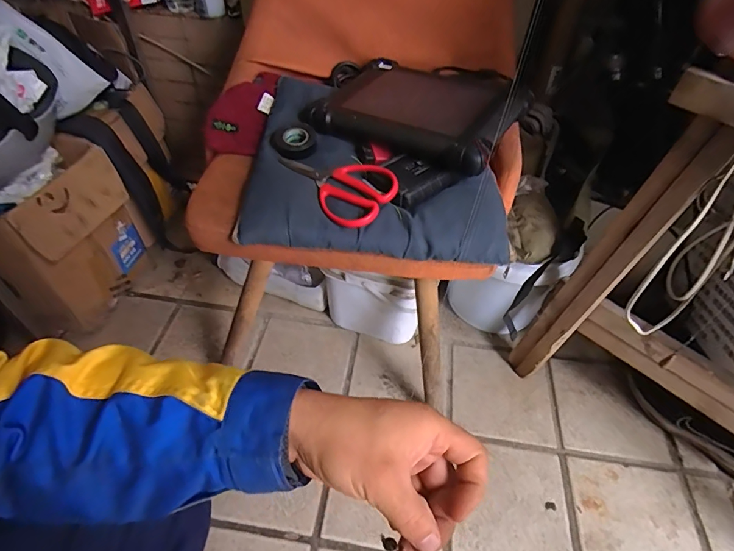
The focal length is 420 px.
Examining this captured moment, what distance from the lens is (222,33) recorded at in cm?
99.3

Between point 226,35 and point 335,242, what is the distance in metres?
0.756

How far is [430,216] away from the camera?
22.18 inches

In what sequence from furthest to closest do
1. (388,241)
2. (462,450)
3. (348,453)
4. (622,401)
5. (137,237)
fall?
(137,237), (622,401), (388,241), (462,450), (348,453)

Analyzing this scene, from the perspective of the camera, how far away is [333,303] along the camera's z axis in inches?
35.99

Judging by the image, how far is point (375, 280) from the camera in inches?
30.28

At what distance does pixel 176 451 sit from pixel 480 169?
46.5 cm

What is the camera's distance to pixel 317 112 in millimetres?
646

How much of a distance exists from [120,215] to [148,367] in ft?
2.467

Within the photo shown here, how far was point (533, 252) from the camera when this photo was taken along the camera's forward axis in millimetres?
753

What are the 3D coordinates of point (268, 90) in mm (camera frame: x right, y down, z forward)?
(-166, -312, 712)

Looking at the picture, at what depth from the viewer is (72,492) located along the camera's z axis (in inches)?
11.33

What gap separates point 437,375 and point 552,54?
721 mm

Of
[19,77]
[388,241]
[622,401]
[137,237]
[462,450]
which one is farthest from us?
[137,237]

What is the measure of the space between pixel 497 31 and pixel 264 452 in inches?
29.26

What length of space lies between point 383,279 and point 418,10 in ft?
1.571

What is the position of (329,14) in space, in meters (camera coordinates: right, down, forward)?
(-0.064, -0.450, 0.728)

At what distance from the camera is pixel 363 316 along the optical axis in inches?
34.93

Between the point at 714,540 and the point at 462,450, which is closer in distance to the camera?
the point at 462,450

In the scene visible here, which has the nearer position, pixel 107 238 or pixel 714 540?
pixel 714 540

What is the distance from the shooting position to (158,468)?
0.290m

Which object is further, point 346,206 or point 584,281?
point 584,281

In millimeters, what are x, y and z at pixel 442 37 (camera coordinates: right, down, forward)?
(134, -421, 748)
